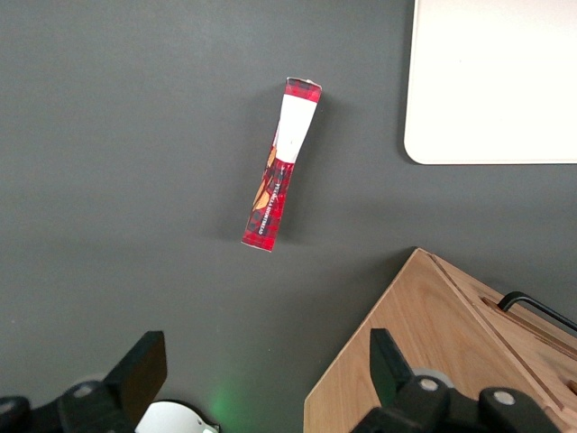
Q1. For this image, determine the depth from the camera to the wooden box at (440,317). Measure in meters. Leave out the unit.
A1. 0.402

